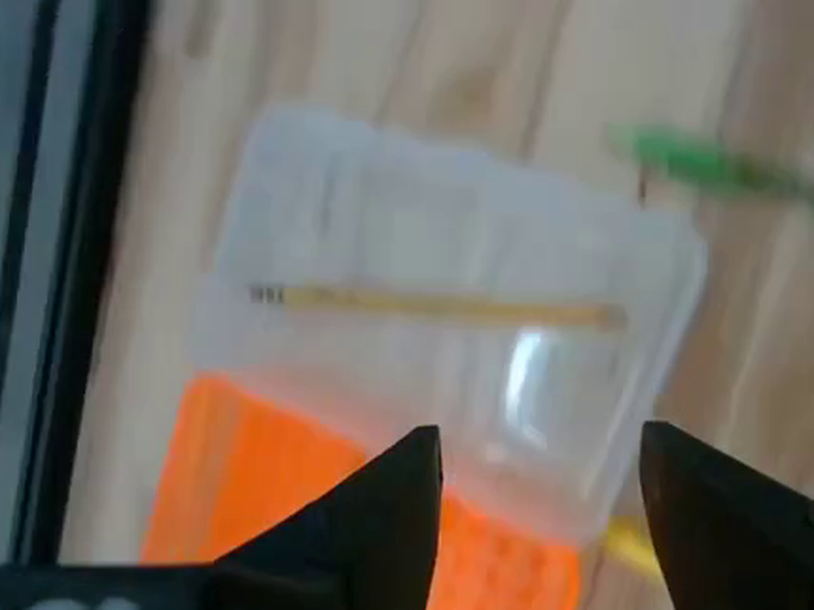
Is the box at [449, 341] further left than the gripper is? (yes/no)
Yes
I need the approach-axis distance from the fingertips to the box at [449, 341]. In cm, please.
About 18 cm
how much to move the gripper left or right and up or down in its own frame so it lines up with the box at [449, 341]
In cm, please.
3 cm to the left / 4 cm down
